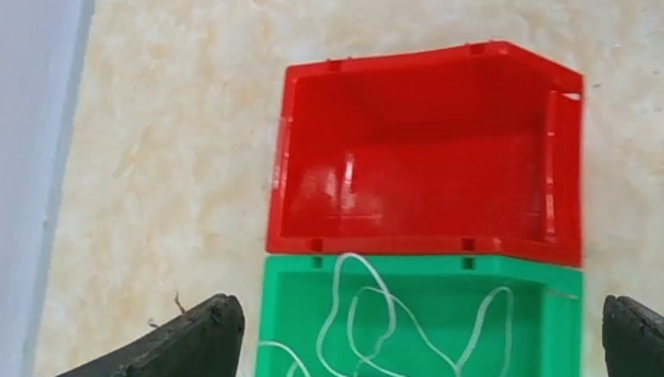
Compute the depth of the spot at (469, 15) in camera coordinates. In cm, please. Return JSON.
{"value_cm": 44.6}
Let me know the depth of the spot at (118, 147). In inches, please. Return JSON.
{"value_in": 21.9}
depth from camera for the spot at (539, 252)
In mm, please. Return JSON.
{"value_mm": 325}
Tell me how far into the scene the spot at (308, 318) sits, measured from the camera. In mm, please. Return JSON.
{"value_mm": 379}
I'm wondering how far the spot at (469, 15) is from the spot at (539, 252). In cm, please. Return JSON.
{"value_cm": 20.0}
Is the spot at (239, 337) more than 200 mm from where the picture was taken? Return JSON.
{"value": false}
